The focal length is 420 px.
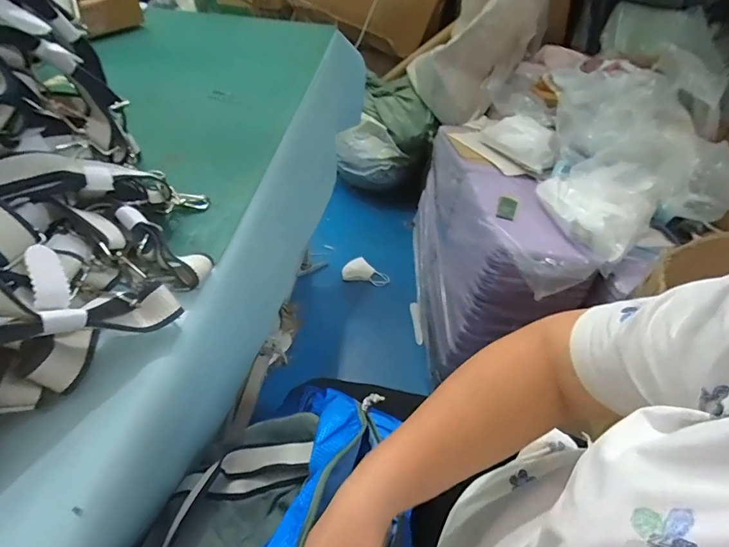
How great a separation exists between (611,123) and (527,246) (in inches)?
15.17

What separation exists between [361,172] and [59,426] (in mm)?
1474

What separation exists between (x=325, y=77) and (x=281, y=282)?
547 millimetres

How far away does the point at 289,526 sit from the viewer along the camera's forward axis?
12.85 inches

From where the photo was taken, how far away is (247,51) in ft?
2.909

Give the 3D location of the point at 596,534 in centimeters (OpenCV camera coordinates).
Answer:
(12.0, 13.5, 21.6)

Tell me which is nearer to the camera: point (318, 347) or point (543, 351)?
point (543, 351)

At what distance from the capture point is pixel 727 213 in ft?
2.742

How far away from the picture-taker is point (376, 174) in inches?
66.01

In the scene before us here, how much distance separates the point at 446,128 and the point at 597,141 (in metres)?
0.503

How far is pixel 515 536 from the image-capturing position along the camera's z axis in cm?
32.7

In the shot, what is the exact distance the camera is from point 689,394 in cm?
24.6

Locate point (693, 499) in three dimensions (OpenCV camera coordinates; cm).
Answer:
(15.4, 10.6, 19.6)

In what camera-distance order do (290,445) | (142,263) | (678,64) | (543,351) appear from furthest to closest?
(678,64) > (290,445) > (142,263) > (543,351)

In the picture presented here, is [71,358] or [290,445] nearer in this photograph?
[71,358]

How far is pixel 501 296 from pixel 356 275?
639 mm

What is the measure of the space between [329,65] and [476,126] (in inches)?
22.37

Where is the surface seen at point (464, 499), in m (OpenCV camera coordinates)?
(0.101, 0.228, 0.421)

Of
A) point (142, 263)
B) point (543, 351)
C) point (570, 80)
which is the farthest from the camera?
point (570, 80)

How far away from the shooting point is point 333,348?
125.7 cm

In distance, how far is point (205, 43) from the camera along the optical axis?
31.85 inches

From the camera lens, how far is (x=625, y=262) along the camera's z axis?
89.8 cm

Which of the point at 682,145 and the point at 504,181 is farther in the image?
the point at 504,181
